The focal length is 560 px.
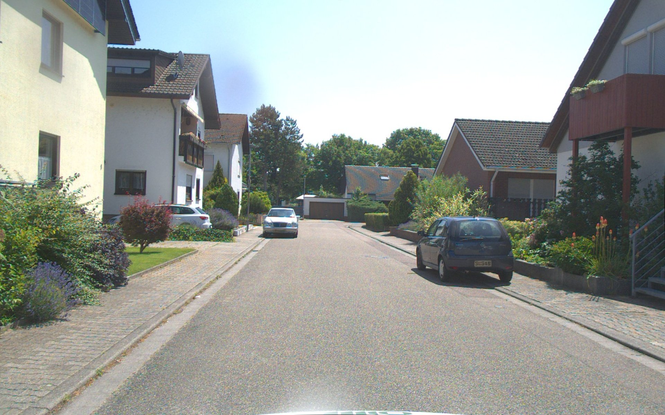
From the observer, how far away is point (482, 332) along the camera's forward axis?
23.3 feet

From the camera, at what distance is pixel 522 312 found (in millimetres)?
8687

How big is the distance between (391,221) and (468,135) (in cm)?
1160

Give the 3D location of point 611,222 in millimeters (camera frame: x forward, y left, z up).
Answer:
(12798, -6257, -401)

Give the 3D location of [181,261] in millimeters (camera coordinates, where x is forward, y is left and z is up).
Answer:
(14118, 3951, -1389)

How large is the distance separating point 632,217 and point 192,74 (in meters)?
22.9

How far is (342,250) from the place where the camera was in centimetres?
1995

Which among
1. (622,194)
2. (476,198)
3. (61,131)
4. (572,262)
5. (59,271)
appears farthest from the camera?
(476,198)

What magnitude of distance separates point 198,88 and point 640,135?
24759 millimetres

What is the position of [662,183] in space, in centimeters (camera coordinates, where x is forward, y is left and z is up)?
(1260, -731, 44)

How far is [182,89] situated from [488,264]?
64.3 feet

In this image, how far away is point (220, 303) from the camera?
870cm

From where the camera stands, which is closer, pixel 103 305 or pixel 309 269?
pixel 103 305

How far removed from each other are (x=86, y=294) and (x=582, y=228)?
1113cm

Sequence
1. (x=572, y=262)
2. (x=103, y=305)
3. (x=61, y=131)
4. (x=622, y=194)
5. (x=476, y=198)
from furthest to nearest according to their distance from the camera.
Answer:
(x=476, y=198) → (x=61, y=131) → (x=622, y=194) → (x=572, y=262) → (x=103, y=305)

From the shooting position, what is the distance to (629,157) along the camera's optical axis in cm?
1276

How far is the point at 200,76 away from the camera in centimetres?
2953

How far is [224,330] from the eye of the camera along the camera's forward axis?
686cm

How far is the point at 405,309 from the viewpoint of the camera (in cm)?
828

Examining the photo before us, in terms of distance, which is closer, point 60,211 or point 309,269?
point 60,211

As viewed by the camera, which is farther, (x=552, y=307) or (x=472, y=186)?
(x=472, y=186)

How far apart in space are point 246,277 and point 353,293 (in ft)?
10.4

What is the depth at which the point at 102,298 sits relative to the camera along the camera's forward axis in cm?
849
